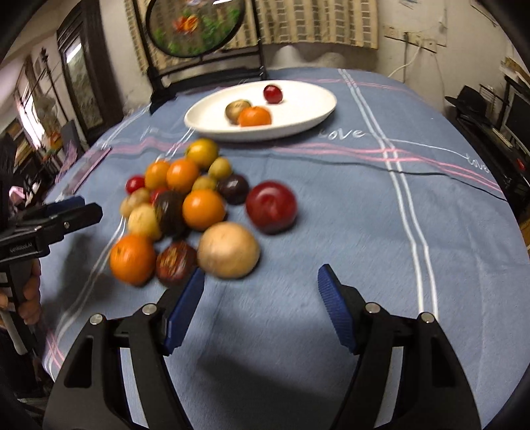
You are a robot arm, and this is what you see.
Would a person facing the camera need to reach to their left to get the dark wrinkled fruit near [177, 260]? no
With col = 1 - int(2 * x / width), which index would the dark wrinkled fruit near [177, 260] get, column 0 or column 1? column 1
